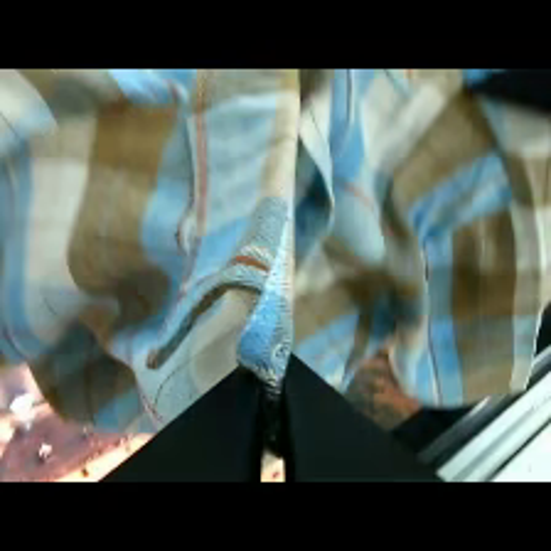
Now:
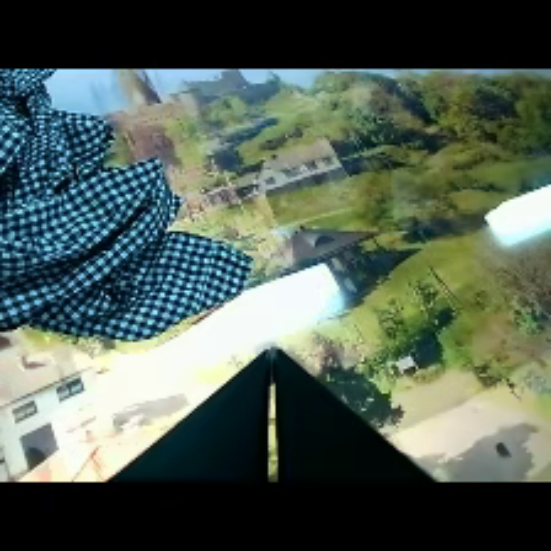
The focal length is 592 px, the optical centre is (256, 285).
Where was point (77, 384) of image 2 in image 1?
moved
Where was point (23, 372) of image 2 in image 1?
out of view
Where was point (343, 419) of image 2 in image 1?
on the gripper
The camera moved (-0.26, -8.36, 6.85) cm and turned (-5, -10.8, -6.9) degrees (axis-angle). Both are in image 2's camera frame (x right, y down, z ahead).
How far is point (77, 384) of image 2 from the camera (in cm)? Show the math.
Same point in image 1: it moved, so can't triangulate
Depth ≈ 12.9 cm
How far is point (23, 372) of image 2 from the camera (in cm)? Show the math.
Same point in image 1: out of view, so can't triangulate
Depth ≈ 52.1 cm
